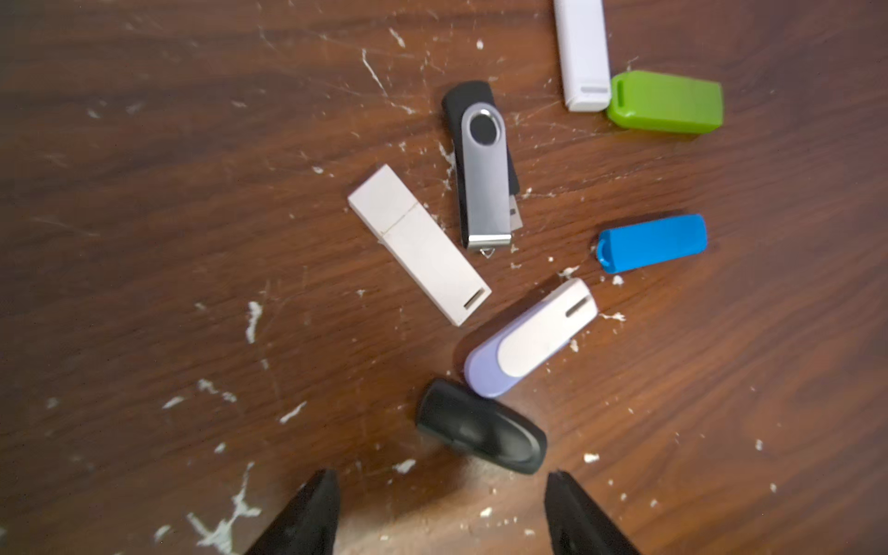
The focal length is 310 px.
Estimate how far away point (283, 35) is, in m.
0.11
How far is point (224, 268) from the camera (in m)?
0.10
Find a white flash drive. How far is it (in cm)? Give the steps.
Location: (384, 201)
Edges: (365, 181), (474, 309)
Size in the image = sqrt((474 - 365)^2 + (309 - 181)^2) = 168 px
Real size: about 5.9 cm
Distance from the camera = focal length * real size / size in the image = 310 * 5.9 / 168 = 10.9 cm
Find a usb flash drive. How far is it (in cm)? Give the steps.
Location: (507, 357)
Edges: (469, 385), (591, 295)
Size in the image = sqrt((591 - 469)^2 + (385 - 295)^2) = 152 px
Real size: about 6.3 cm
Distance from the camera = focal length * real size / size in the image = 310 * 6.3 / 152 = 12.8 cm
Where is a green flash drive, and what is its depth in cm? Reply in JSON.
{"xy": [658, 101], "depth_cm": 14.2}
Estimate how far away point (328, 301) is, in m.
0.11
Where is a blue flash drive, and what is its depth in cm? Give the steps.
Location: (639, 245)
Edges: (647, 222), (655, 263)
Size in the image = sqrt((655 - 647)^2 + (263 - 222)^2) = 42 px
Real size: about 1.8 cm
Distance from the camera = focal length * real size / size in the image = 310 * 1.8 / 42 = 13.3 cm
